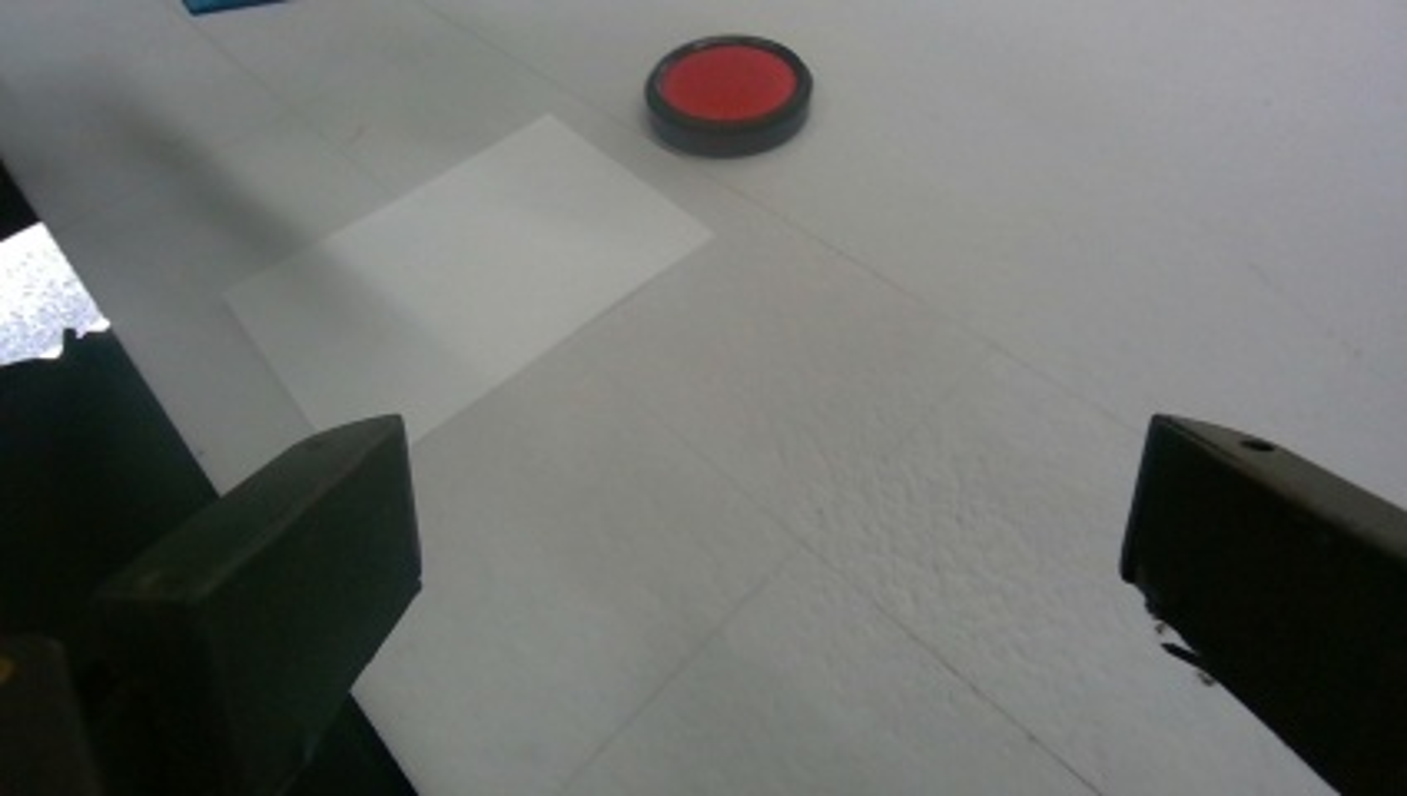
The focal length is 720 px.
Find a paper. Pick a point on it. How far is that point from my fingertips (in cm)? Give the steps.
Where the fingertips would meet: pixel (759, 438), depth ≈ 11.2 cm
Paper: pixel (472, 266), depth ≈ 26.1 cm
Ahead = object depth - fingertip depth = 26.1 - 11.2 = 14.9 cm
Right of the fingertips ≈ -9.2 cm
Down from the fingertips ≈ -5.3 cm
Total distance = √(ahead² + right² + down²) = √(14.9² + (-9.2)² + (-5.3)²) = 18.3 cm
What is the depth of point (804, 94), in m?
0.288
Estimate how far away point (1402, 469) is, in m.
0.195
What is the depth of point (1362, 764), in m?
0.064
